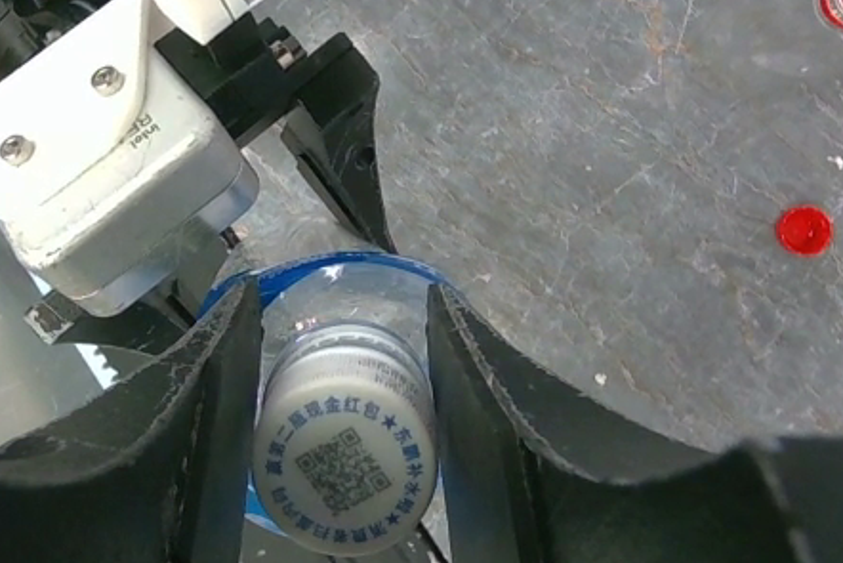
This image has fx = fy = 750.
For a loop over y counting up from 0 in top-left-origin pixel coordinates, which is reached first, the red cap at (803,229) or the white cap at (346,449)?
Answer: The red cap.
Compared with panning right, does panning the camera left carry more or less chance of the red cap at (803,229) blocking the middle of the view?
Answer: Less.
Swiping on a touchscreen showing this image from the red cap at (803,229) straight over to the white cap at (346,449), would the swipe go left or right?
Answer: Left.
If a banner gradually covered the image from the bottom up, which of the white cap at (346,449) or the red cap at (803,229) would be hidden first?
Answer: The white cap.
